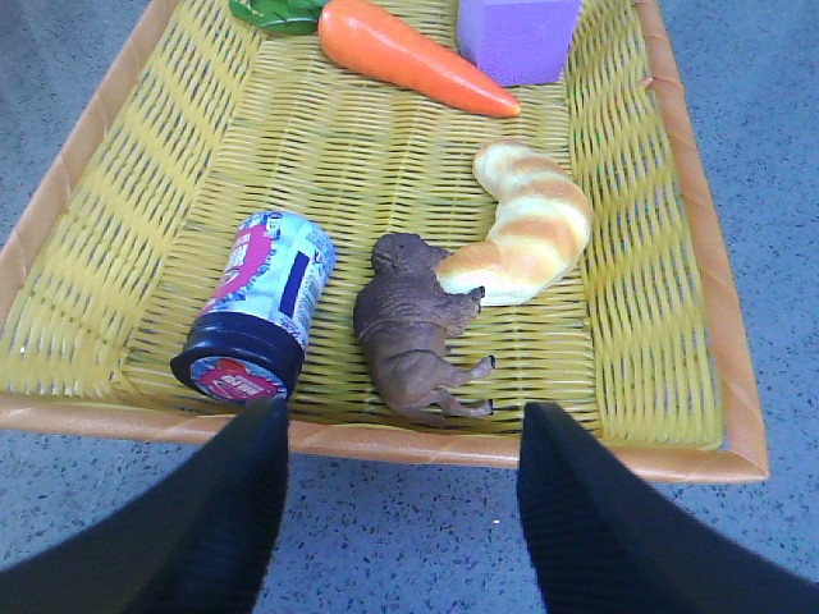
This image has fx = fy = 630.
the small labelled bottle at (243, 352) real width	42 millimetres.
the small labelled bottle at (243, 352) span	87 millimetres.
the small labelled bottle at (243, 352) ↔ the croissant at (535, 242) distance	147 millimetres.
